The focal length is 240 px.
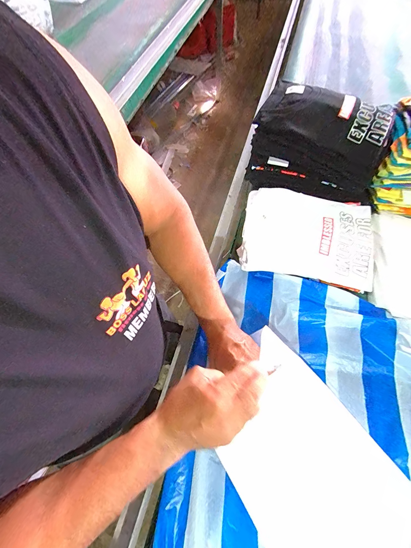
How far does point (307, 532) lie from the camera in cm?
34.2

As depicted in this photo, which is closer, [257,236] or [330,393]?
[330,393]

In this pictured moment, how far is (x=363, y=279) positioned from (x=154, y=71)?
1298 millimetres

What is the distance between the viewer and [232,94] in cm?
213.5

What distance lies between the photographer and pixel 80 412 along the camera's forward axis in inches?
8.50

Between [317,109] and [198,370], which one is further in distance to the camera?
[317,109]

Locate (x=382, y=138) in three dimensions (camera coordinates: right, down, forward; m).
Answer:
(0.373, -0.286, 0.497)

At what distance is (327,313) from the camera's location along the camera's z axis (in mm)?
486

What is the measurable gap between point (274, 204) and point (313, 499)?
55.5 cm

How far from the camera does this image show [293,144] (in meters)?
0.53

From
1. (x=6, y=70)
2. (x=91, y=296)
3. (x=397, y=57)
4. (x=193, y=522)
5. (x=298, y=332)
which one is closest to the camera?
(x=6, y=70)

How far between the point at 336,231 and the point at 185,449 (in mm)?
507

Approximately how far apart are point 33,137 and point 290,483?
521 millimetres

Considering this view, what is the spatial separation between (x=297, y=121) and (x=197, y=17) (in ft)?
4.40

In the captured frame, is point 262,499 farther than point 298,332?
No

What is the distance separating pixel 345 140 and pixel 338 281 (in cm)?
30.5

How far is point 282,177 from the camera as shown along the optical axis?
1.925ft

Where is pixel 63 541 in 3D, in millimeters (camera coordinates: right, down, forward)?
(-132, 249, 219)

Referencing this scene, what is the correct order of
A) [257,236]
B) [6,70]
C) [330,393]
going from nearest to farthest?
1. [6,70]
2. [330,393]
3. [257,236]

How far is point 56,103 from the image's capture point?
0.552 ft

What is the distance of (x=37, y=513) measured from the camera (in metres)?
0.22

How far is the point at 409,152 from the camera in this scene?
510 mm

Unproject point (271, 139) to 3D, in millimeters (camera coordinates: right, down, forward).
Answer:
(152, -310, 541)
